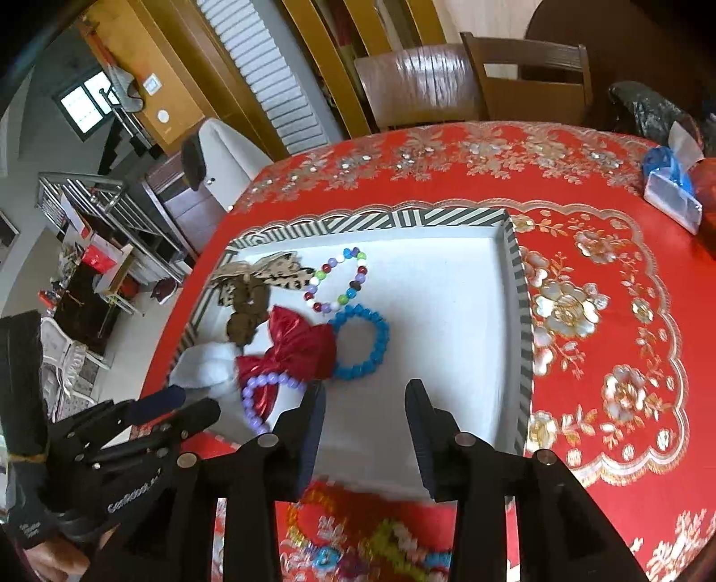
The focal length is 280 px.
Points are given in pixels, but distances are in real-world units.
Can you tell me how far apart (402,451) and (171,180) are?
104.1cm

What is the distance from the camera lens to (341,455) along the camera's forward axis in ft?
0.605

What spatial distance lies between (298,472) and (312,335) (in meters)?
0.151

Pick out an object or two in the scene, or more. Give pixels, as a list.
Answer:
- colourful bead bracelet (381, 546)

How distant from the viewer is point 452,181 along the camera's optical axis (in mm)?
302

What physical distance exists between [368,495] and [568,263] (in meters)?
0.255

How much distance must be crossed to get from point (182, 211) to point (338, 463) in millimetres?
1013

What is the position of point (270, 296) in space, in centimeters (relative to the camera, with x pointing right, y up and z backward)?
(-10.0, 2.4, -29.3)

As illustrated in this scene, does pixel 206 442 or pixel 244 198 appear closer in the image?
pixel 206 442

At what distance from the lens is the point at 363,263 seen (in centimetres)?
26.5

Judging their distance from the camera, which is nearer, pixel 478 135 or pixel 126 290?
pixel 478 135

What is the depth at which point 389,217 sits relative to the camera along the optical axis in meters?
0.248

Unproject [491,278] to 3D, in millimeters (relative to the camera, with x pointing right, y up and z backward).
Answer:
(111, 34, -216)

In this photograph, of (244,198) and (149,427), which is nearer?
(149,427)

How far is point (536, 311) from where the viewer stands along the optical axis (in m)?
0.190

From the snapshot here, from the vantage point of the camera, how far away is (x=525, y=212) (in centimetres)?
24.2

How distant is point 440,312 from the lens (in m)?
0.217

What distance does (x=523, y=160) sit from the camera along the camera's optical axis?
0.285 m
